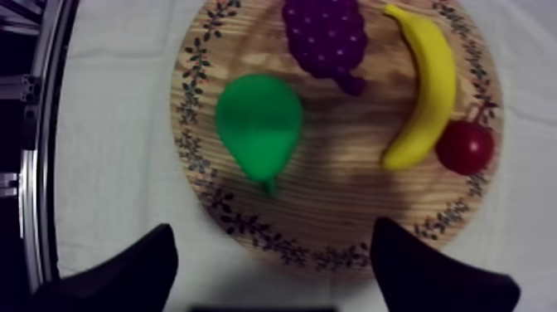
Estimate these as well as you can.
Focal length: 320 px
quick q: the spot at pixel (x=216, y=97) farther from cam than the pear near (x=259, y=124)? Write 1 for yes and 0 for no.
1
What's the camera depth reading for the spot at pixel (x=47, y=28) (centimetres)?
26.1 centimeters
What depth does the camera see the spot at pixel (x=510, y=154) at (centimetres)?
26.2 centimeters
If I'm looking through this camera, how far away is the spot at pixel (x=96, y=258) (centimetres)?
25.8 centimeters
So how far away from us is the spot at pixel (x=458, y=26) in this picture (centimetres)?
25.3 centimeters
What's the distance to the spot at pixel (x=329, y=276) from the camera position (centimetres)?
24.9 centimeters
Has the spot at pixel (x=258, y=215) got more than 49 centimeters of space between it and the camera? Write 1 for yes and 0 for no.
0
